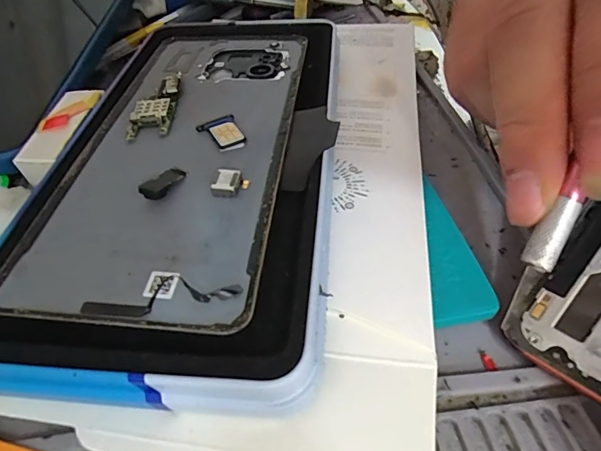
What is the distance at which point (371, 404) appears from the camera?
9.9cm

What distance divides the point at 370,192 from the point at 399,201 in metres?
0.010

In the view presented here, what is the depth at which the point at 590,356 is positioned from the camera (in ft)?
0.357

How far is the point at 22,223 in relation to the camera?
4.96 inches

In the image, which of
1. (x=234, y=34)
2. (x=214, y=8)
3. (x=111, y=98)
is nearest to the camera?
(x=111, y=98)

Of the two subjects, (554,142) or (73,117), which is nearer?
(554,142)

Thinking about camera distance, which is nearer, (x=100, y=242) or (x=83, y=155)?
(x=100, y=242)

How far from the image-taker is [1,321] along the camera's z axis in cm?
10.4

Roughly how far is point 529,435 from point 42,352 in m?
0.121

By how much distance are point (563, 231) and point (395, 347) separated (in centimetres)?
5.6

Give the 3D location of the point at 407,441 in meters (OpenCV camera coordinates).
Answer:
(0.023, 0.047, 0.091)

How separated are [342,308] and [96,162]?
0.329ft

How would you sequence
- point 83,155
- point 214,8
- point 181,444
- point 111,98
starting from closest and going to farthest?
point 181,444 → point 83,155 → point 111,98 → point 214,8

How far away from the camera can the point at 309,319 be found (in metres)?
0.098

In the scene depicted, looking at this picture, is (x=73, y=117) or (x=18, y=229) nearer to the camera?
(x=18, y=229)

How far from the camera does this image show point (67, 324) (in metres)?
0.103

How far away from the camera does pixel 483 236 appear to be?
0.147 meters

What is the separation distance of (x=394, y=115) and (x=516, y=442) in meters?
0.126

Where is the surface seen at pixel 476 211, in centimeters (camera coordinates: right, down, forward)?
(6.3, -0.5, 15.4)

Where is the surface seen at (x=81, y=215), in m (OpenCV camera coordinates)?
(-0.069, -0.003, 0.128)

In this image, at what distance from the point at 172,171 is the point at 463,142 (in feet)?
0.394

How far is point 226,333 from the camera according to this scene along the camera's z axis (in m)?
0.100

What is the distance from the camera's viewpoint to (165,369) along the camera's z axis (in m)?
0.091
